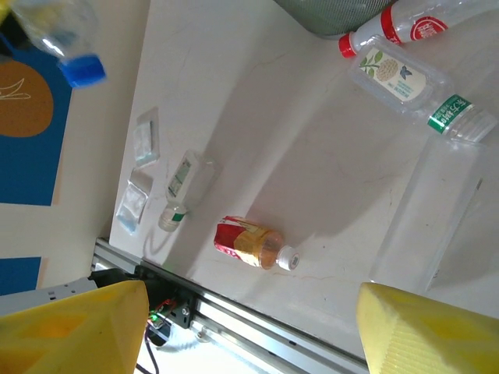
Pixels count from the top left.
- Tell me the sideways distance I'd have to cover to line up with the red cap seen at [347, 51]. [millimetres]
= right: 130
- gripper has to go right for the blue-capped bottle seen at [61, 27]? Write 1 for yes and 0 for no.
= 0
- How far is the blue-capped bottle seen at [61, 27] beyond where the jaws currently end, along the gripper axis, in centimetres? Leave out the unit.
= 20.1
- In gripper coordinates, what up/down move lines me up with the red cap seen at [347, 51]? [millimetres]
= up: 51
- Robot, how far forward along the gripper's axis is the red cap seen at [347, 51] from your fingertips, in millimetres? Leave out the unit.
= 386
